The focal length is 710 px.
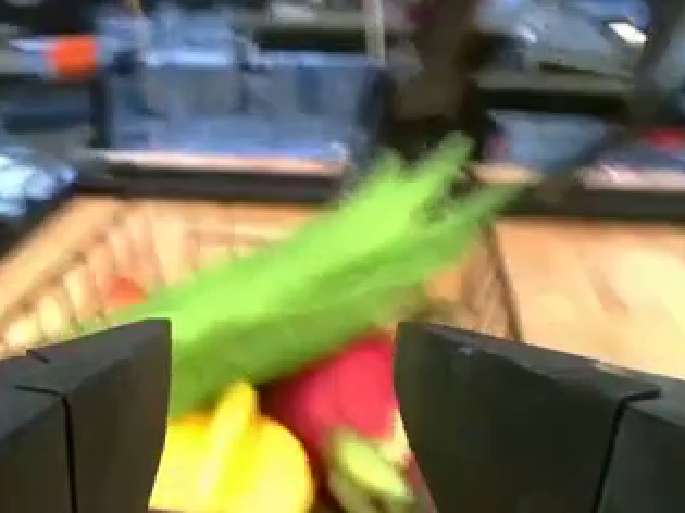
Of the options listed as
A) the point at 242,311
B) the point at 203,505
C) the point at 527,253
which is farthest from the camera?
the point at 527,253

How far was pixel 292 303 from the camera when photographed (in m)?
0.32

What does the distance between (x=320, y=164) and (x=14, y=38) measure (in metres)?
2.11

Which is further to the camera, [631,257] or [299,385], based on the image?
[631,257]

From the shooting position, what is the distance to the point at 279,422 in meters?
0.33

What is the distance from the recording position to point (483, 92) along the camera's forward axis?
107.7cm

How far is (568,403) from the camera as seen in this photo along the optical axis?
7.3 cm

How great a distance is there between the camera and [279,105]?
3.07m

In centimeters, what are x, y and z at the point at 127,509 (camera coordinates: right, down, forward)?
(-2.5, 3.0, 8.0)

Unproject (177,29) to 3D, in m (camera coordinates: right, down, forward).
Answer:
(-0.707, -0.972, 2.906)

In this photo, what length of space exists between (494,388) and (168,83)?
10.203 feet

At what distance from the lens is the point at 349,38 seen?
1.22 m

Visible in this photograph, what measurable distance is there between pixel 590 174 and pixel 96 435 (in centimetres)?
86.7

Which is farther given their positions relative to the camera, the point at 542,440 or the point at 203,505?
the point at 203,505

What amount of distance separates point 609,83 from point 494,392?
41.75 inches

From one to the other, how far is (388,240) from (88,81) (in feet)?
7.81

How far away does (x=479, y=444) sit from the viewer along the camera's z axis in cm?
8.9

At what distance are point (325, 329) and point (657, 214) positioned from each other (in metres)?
0.62

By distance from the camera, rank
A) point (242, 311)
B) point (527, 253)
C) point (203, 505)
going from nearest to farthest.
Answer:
point (203, 505), point (242, 311), point (527, 253)

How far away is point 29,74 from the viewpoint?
93.62 inches

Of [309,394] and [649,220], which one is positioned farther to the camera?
[649,220]

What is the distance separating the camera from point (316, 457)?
316 mm

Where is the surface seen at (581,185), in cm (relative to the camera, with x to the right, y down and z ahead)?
(27.0, -8.3, 86.7)
